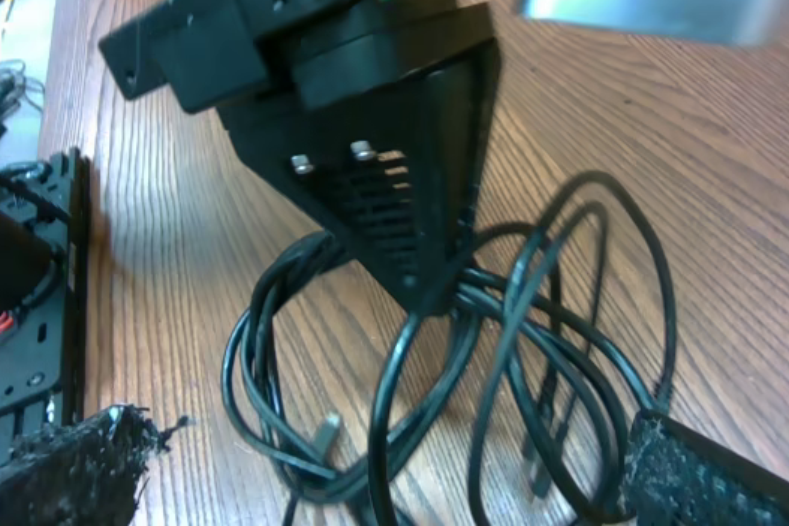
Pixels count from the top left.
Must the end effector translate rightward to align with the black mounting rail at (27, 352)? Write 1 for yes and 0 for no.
0

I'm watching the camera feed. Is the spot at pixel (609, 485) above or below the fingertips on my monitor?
In the 2D image, the spot at pixel (609, 485) is below the fingertips.

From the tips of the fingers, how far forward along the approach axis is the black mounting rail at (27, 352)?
0.195 m from the fingertips.

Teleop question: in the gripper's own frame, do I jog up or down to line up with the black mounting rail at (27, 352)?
Go down.

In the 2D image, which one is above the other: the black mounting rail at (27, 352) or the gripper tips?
The black mounting rail at (27, 352) appears above the gripper tips in the 2D image.

